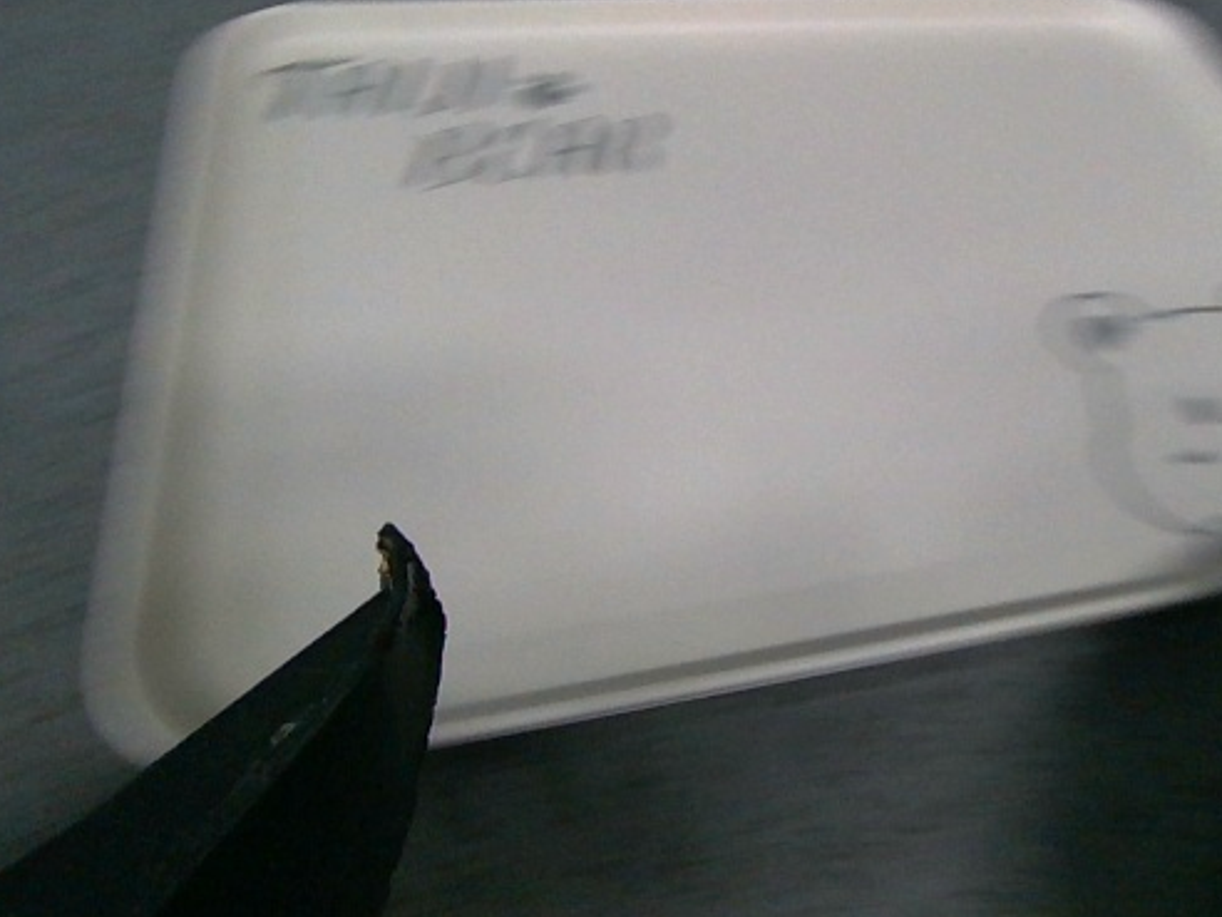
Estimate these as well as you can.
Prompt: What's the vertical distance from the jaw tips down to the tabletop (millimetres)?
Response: 128 millimetres

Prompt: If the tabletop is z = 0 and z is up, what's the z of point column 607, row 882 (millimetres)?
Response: 0 millimetres

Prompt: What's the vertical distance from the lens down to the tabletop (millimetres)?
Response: 218 millimetres

